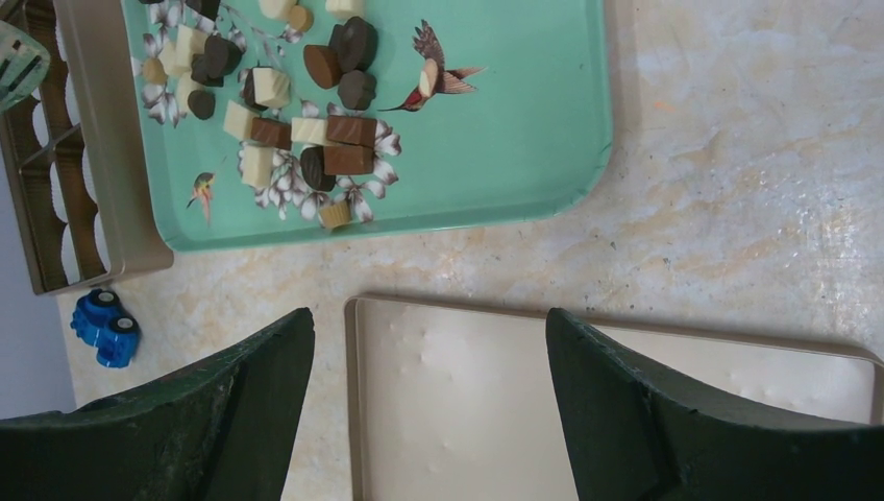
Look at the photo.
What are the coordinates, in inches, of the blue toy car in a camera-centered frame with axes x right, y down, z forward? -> (-15.5, 3.3, 20.5)
